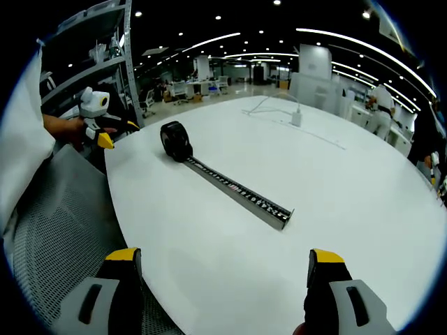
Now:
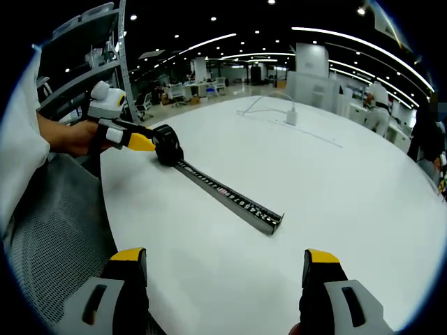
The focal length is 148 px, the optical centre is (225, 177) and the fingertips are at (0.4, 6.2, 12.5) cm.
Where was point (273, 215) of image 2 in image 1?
[284, 211]
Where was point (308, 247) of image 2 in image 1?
[313, 247]
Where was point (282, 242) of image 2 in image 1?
[291, 237]
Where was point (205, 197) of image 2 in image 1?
[216, 193]
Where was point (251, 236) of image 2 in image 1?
[261, 231]
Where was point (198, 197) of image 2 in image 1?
[208, 193]
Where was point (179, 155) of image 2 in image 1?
[188, 151]
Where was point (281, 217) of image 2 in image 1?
[290, 213]
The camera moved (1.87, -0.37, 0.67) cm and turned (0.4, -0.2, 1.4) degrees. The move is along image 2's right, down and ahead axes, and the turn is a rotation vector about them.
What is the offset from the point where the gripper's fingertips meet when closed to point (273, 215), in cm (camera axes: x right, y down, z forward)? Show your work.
Same point in image 1: (284, 211)
Lens distortion: too large to triangulate
Estimated depth ≈ 18.2 cm
Right of the camera ≈ 6.3 cm
Down from the camera ≈ 5.0 cm
From the fingertips = (right, down, depth) - fingertips = (6.3, 5.0, 18.2) - (0.4, 6.2, 12.5) = (5.9, -1.2, 5.7) cm
Between the fingers? no
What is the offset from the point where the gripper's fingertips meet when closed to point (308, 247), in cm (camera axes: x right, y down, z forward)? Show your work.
Same point in image 1: (313, 247)
Lens distortion: too large to triangulate
Estimated depth ≈ 14.8 cm
Right of the camera ≈ 10.3 cm
Down from the camera ≈ 8.7 cm
From the fingertips = (right, down, depth) - fingertips = (10.3, 8.7, 14.8) - (0.4, 6.2, 12.5) = (9.9, 2.5, 2.3) cm
Between the fingers? no
